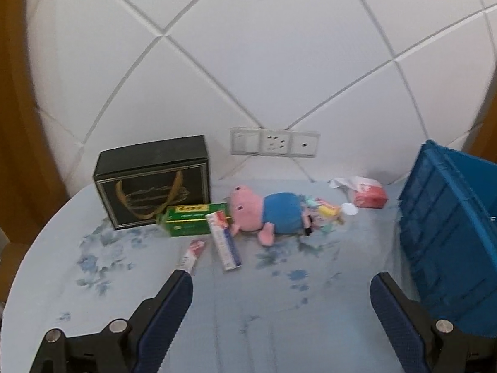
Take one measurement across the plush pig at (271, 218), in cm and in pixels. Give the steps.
Real size ≈ 19.6 cm
Opposite edges: (230, 212), (310, 224)
Size in pixels = √((310 − 230)² + (224 − 212)²) = 81 px
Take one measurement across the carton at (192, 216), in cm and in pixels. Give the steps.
Real size ≈ 7.7 cm
Opposite edges: (192, 204), (194, 235)
Size in pixels = √((194 − 192)² + (235 − 204)²) = 31 px
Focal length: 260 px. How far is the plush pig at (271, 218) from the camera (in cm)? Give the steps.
Depth = focal length × real size ÷ size in pixels = 260 × 19.6 ÷ 81 = 62.9 cm
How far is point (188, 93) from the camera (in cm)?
57.7
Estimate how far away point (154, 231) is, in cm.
59.4
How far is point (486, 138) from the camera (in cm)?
66.0
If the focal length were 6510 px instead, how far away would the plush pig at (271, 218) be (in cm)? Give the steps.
Depth = focal length × real size ÷ size in pixels = 6510 × 19.6 ÷ 81 = 1575.3 cm
